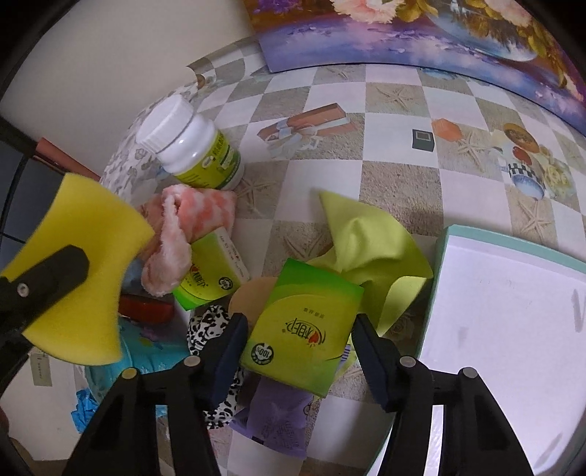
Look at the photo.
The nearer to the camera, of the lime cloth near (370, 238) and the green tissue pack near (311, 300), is the green tissue pack.
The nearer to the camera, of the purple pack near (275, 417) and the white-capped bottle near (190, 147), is the purple pack.
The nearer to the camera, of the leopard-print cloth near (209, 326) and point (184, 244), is point (184, 244).
